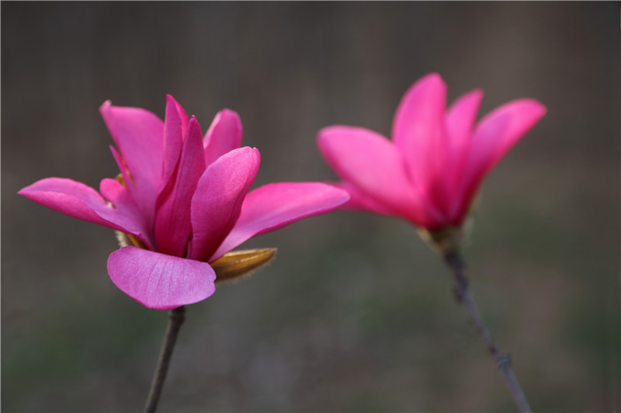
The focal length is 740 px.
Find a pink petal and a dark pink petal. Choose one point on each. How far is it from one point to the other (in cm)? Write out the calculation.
Pink petal: at (181, 196), depth ≈ 24.9 cm
Dark pink petal: at (280, 209), depth ≈ 26.0 cm
Offset across the image ≈ 3.3 cm
Depth offset = 26.0 − 24.9 = 1.1 cm
Total distance = √(offset across the image² + depth offset²) = √(3.3² + 1.1²) = 3.5 cm
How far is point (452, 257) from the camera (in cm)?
35.2
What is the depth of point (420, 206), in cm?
34.9
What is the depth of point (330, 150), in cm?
35.0
